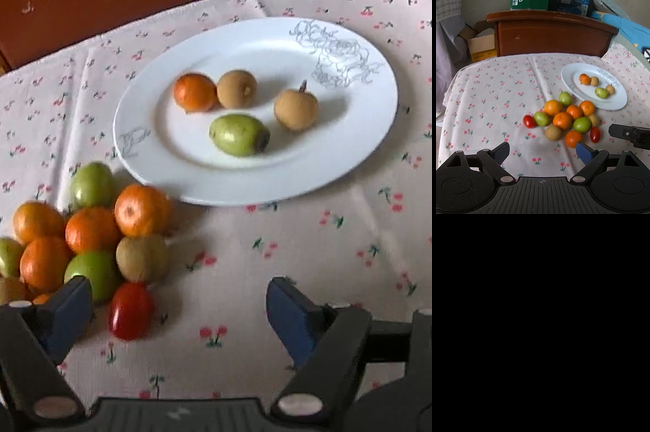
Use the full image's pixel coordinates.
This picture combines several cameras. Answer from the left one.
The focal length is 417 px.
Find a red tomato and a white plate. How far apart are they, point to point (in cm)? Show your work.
Red tomato: pixel (131, 311), depth ≈ 20.0 cm
White plate: pixel (361, 124), depth ≈ 23.9 cm
Offset across the image ≈ 17.0 cm
Depth offset = 23.9 − 20.0 = 3.9 cm
Distance = √(offset across the image² + depth offset²) = √(17.0² + 3.9²) = 17.4 cm
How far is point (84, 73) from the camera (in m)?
0.411
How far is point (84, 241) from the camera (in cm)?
23.4
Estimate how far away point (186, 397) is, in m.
0.176
